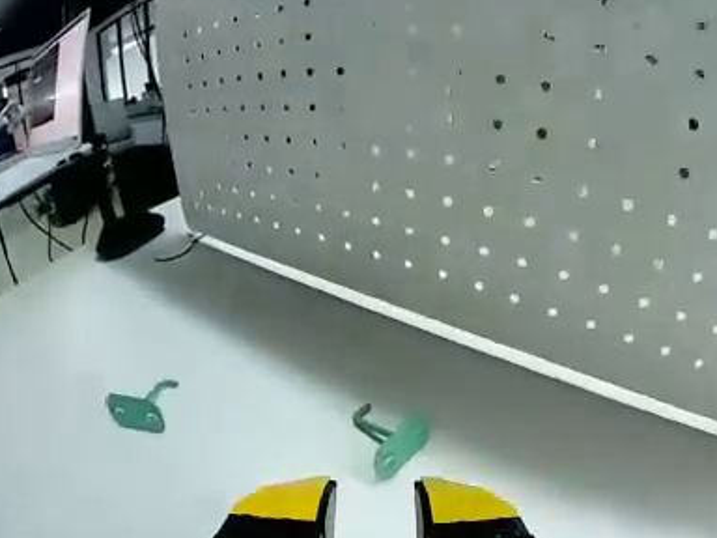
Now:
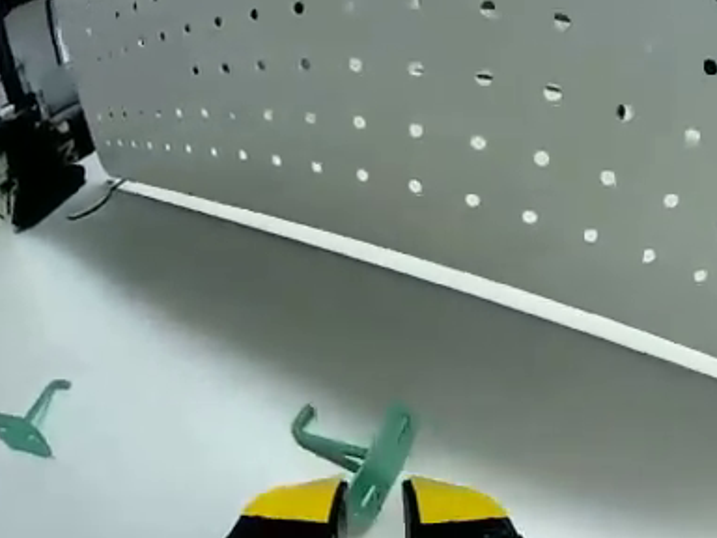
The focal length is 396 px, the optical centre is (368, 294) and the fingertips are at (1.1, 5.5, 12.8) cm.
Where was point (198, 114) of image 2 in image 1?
[271, 185]
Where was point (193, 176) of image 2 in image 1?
[264, 237]
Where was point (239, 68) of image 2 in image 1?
[306, 146]
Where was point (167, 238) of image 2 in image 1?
[245, 287]
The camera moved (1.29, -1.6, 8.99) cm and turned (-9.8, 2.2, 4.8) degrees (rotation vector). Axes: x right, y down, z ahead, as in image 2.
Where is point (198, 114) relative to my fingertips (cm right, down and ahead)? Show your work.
Match in image 1: (271, 185)
Lens distortion: too large to triangulate
Depth by eye ~ 19.7 cm
Right of the camera ~ -9.9 cm
Down from the camera ~ -10.4 cm
Offset = (right, down, depth) - fingertips = (-9.9, -10.4, 19.7) - (1.1, 5.5, 12.8) = (-11.0, -15.9, 6.9) cm
Would closing now pinch that exact spot? no
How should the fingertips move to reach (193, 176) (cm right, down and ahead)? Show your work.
Match in image 1: (264, 237)
Lens distortion: too large to triangulate
Depth by eye ~ 23.8 cm
Right of the camera ~ -11.8 cm
Down from the camera ~ -7.9 cm
Offset = (right, down, depth) - fingertips = (-11.8, -7.9, 23.8) - (1.1, 5.5, 12.8) = (-12.9, -13.4, 11.0) cm
Would closing now pinch that exact spot? no
